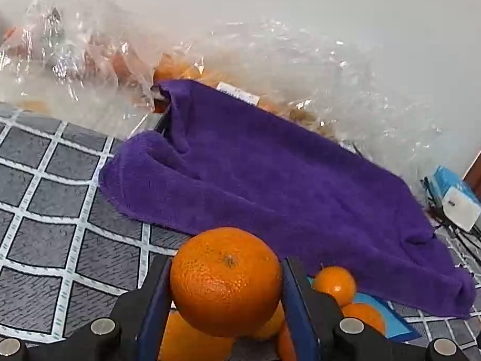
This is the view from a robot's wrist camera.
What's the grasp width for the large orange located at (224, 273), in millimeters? About 37 millimeters.
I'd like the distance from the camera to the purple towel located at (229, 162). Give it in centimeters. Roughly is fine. 31 centimeters or so.
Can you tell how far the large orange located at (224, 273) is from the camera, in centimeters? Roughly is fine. It's 10 centimeters away.
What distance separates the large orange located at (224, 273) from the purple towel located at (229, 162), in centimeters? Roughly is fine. 22 centimeters
